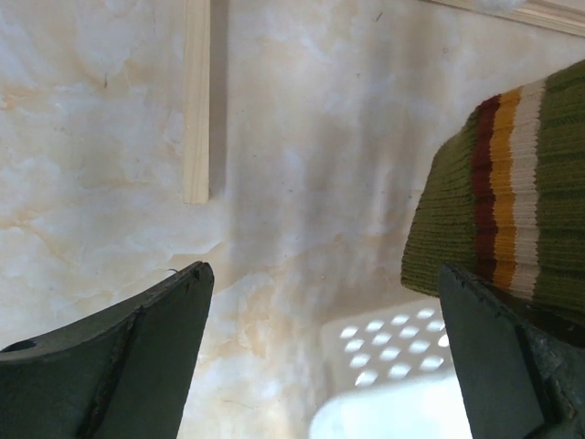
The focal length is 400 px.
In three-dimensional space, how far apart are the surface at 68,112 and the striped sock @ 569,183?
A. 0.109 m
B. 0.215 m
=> B.
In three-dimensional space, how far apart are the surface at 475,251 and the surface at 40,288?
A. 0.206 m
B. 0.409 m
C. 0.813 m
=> A.
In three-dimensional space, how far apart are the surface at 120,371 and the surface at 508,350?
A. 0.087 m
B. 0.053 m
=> A.
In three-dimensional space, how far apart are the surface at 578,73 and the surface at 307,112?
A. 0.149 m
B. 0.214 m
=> A.
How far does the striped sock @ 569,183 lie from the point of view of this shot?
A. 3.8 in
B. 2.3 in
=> A.
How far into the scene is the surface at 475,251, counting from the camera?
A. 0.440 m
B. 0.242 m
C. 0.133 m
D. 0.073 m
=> C.
